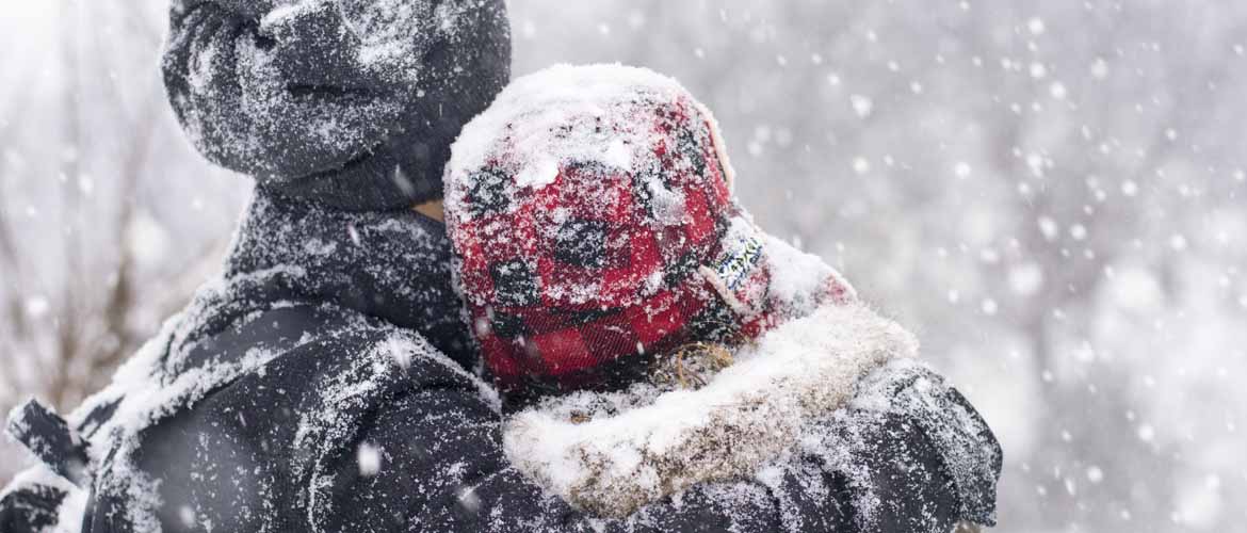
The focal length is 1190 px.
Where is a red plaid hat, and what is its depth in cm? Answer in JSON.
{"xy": [599, 231], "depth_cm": 87.5}
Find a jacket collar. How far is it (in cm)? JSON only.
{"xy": [351, 267], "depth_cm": 98.6}
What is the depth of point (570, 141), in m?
0.889
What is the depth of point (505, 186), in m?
0.887
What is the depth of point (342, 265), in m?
0.987
